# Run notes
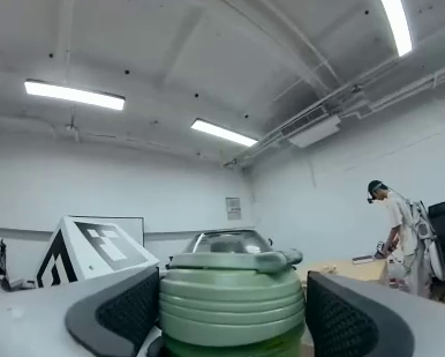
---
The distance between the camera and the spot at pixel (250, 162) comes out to 15.5 ft.
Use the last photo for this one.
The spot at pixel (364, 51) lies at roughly 6.2 ft from the camera.
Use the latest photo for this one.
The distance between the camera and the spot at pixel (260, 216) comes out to 14.2 ft.
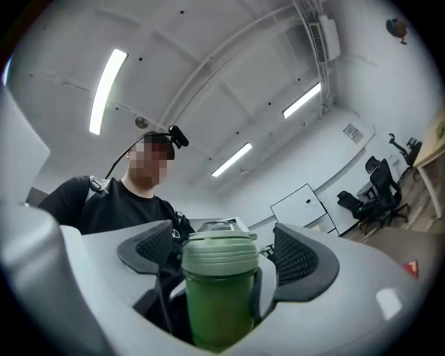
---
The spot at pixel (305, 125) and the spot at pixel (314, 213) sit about 7.9 ft from each other.
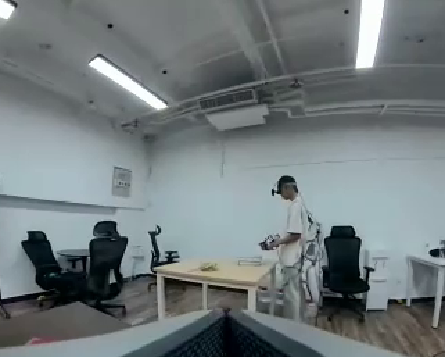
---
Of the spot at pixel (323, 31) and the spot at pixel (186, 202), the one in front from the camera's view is the spot at pixel (323, 31).
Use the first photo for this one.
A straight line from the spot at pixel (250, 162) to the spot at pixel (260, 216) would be 4.9 ft long.
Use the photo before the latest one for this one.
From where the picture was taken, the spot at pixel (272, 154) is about 10.8 ft away.
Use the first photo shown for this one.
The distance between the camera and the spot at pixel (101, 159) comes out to 9.3 ft.
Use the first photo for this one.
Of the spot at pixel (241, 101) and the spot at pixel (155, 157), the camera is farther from the spot at pixel (155, 157).
